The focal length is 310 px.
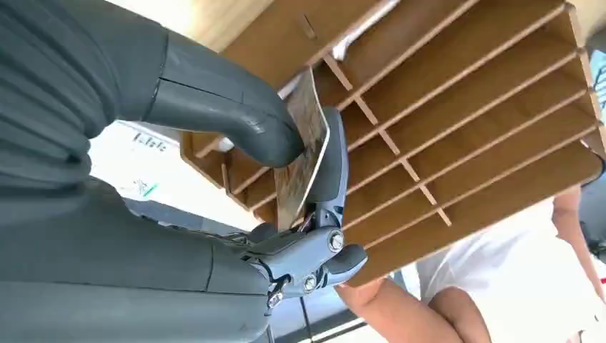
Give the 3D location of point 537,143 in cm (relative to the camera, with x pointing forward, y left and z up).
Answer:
(19.0, -14.5, 1.9)

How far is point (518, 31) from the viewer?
0.148 metres

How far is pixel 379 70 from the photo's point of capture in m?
0.157

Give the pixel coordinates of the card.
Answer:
(308, 152)

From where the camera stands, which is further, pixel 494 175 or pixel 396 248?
pixel 396 248

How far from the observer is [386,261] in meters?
0.244

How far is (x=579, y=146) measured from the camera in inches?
7.92

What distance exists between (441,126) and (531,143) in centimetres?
6.4

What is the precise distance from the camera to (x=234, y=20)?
198 mm

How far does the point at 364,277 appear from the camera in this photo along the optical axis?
25.0 cm

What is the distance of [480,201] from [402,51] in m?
0.134

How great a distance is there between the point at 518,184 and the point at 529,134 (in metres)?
0.038

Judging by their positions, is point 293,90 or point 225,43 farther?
point 225,43

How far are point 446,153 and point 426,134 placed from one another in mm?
26

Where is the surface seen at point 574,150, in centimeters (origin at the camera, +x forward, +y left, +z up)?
(20.2, -17.9, 1.5)

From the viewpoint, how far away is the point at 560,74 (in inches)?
6.86

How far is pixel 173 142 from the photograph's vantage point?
0.739 feet
